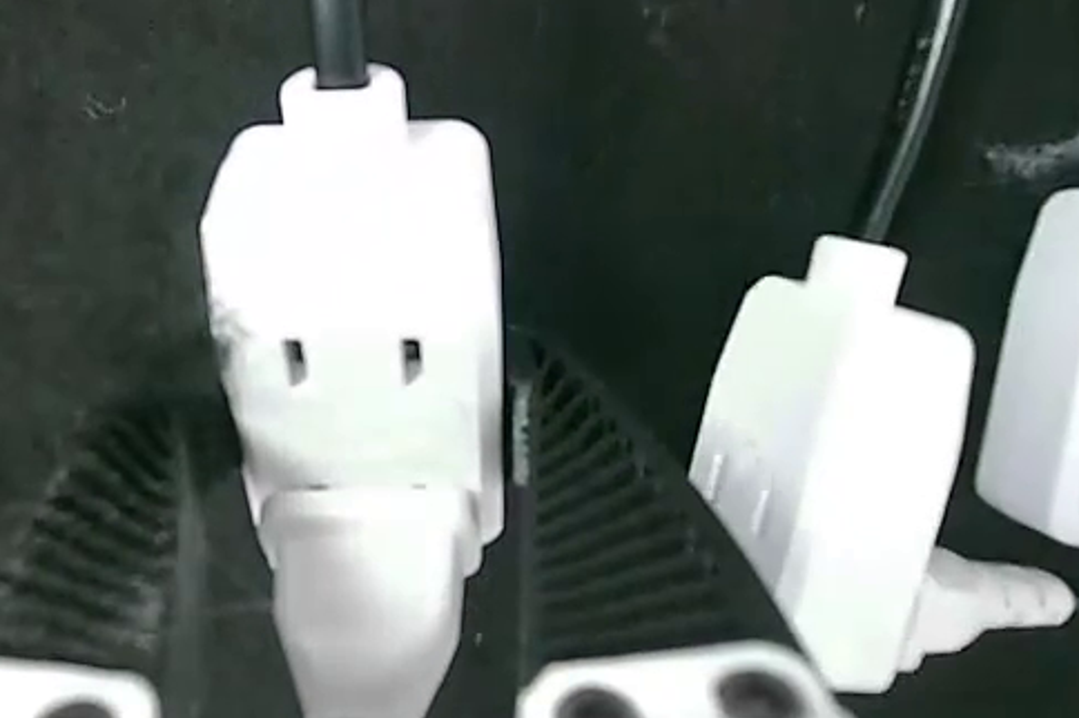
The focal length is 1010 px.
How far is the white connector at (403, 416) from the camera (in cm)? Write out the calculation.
Real span ≈ 2.8 cm
Edge pixels: (241, 433), (500, 407)
Apparent span = sqrt((500 - 241)^2 + (433 - 407)^2) = 260 px
Depth = focal length * real span / apparent span = 1010 * 2.8 / 260 = 10.9 cm
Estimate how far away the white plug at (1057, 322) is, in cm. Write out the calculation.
Real span ≈ 4.8 cm
Edge pixels: (1057, 195), (1057, 538)
Apparent span = 538 - 195 = 343 px
Depth = focal length * real span / apparent span = 1010 * 4.8 / 343 = 14.1 cm
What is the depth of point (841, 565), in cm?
12.8
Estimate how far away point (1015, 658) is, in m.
0.158
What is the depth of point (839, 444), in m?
0.127
